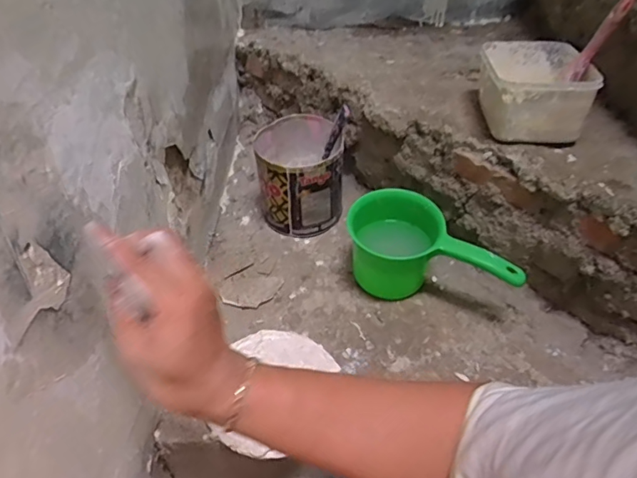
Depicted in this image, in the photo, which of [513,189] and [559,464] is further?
[513,189]

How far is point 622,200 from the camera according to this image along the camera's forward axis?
1.848ft

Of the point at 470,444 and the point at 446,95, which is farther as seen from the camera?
the point at 446,95

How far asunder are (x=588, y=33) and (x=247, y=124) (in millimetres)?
639

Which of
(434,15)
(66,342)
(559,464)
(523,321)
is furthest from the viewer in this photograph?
(434,15)

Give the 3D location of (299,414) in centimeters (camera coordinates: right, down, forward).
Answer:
(-1.3, 12.0, 33.5)

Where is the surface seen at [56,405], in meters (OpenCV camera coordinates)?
(-0.201, 0.128, 0.376)

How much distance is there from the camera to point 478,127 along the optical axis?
70.8cm

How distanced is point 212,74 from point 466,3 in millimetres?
564

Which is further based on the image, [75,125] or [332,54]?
[332,54]

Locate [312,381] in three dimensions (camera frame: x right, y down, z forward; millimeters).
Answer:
(-4, 104, 360)

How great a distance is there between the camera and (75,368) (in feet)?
1.306

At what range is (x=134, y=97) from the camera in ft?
1.698

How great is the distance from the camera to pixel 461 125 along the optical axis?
724mm

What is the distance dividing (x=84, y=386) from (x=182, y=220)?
0.287 metres

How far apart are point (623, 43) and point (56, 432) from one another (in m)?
0.763

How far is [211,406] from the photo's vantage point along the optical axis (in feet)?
1.048

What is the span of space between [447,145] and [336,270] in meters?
0.255

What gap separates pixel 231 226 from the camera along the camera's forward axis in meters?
0.862

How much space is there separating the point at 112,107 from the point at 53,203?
13.1 centimetres

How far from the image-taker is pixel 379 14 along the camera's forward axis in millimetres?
1018

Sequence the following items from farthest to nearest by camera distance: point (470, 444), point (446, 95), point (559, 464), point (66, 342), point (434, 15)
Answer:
point (434, 15)
point (446, 95)
point (66, 342)
point (470, 444)
point (559, 464)

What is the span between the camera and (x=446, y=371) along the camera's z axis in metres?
0.642
